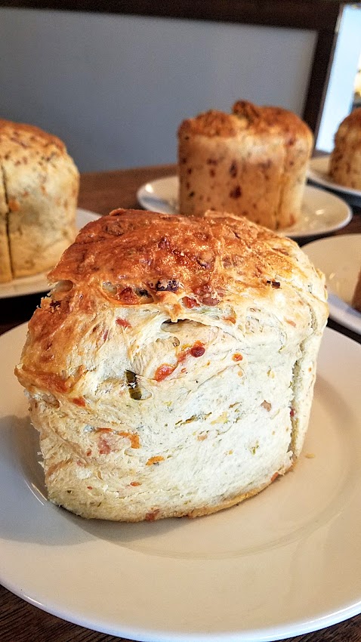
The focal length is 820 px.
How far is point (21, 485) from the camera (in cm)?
45.5
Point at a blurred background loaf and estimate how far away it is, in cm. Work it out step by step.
Position in the image: (245, 164)
Edges: (178, 158), (305, 167)
Apparent span = sqrt((305 - 178)^2 + (167 - 158)^2) = 127 px
Real span: about 11.7 cm
Depth = focal length * real span / apparent span = 820 * 11.7 / 127 = 75.5 cm
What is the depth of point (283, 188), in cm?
76.5
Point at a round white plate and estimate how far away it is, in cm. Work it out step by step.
Position in the image: (309, 223)
Edges: (137, 192), (351, 217)
Apparent span = sqrt((351 - 137)^2 + (217 - 192)^2) = 215 px
Real span: about 20.9 cm
Depth = focal length * real span / apparent span = 820 * 20.9 / 215 = 79.7 cm
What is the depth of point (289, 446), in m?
0.49
